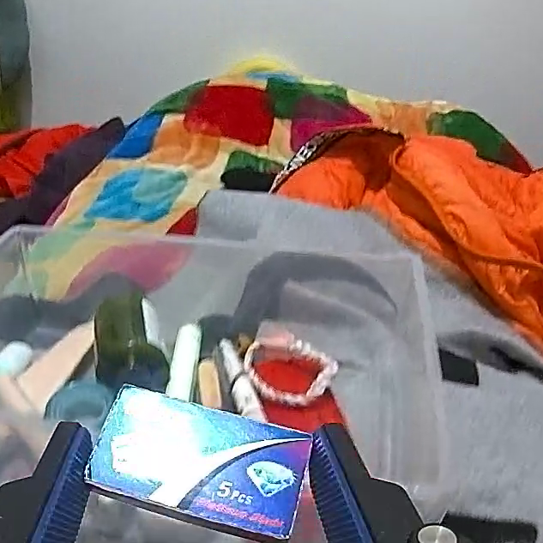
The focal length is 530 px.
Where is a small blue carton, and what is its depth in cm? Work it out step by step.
Position in the image: (198, 467)
Endpoints: (98, 436), (301, 492)
Span in the image = sqrt((301 - 98)**2 + (492 - 436)**2) = 211 px
Real span ~ 4.7 cm
Distance from the camera = focal length * real span / span in the image = 530 * 4.7 / 211 = 11.8 cm
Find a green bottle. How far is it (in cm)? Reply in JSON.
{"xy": [125, 329], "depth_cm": 28.7}
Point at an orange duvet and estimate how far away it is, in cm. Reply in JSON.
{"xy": [490, 218], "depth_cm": 46.9}
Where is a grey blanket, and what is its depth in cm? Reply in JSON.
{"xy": [533, 424], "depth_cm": 25.7}
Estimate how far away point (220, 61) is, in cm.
165.6
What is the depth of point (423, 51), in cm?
143.6
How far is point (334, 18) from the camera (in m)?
1.463
